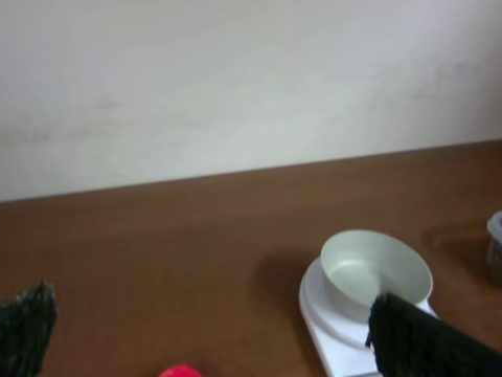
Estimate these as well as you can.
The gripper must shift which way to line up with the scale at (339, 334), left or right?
Right
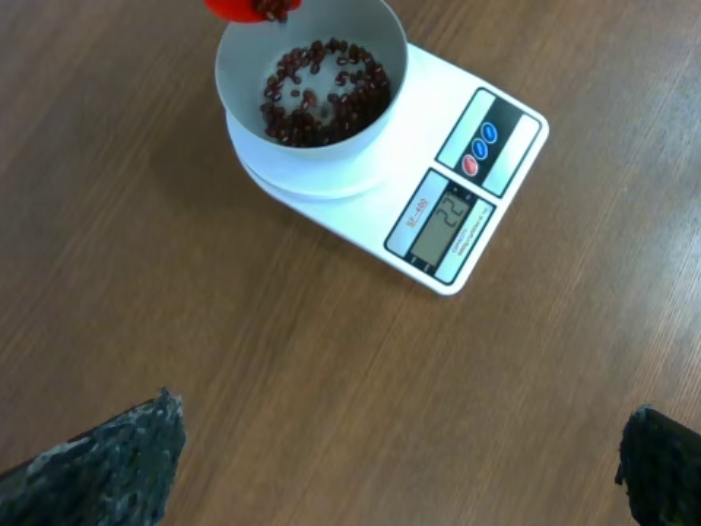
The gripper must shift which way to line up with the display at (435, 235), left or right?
Right
